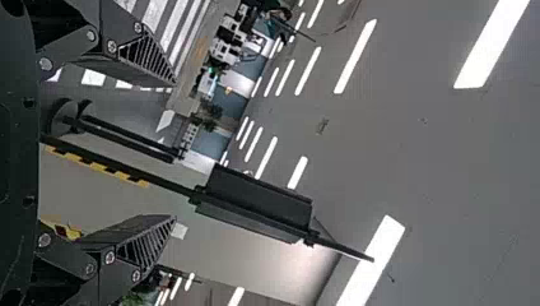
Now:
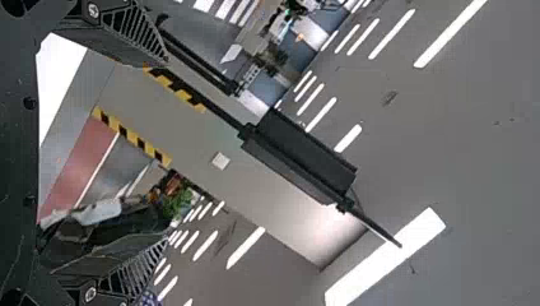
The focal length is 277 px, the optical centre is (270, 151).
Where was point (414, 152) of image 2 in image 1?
[358, 168]
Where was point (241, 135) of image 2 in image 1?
[192, 200]
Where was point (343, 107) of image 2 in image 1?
[285, 145]
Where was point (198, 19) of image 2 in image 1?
[122, 97]
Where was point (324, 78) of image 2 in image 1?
[260, 121]
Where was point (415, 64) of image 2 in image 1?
[335, 91]
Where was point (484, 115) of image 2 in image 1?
[402, 121]
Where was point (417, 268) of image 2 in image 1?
[393, 275]
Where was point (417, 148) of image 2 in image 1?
[359, 164]
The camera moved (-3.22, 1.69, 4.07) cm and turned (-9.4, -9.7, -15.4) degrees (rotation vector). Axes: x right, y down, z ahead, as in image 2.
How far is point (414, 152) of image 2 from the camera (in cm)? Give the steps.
In image 1: (358, 168)
Lens distortion: small
Corrected for the turn = (358, 168) rotated by (9.4, 9.7, 15.4) degrees = (410, 153)
Parallax in x = 410 - 414 = -4 px, too small to triangulate
Depth ≈ 279.7 cm
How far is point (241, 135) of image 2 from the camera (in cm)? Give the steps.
In image 1: (192, 200)
Lens distortion: small
Corrected for the turn = (192, 200) rotated by (9.4, 9.7, 15.4) degrees = (237, 138)
Parallax in x = 237 - 241 = -4 px, too small to triangulate
Depth ≈ 158.1 cm
